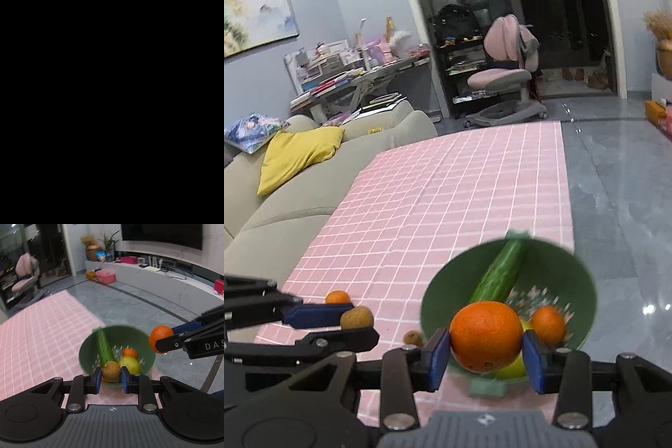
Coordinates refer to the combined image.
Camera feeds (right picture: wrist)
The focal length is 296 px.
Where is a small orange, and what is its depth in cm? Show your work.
Position in the image: (548, 324)
Endpoints: (537, 310), (562, 341)
Apparent size = sqrt((562 - 537)^2 + (341 - 310)^2) = 40 px
Physical size ≈ 4.7 cm
Distance from the camera = focal length * physical size / apparent size = 296 * 4.7 / 40 = 34.8 cm
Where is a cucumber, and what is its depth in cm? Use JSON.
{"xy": [499, 272], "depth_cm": 33.9}
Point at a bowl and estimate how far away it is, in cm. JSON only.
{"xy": [452, 288], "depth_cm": 38.0}
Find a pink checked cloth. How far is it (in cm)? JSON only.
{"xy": [432, 197], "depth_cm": 67.0}
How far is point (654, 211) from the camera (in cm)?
109.0
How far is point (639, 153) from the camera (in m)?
1.460
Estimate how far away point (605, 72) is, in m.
2.640
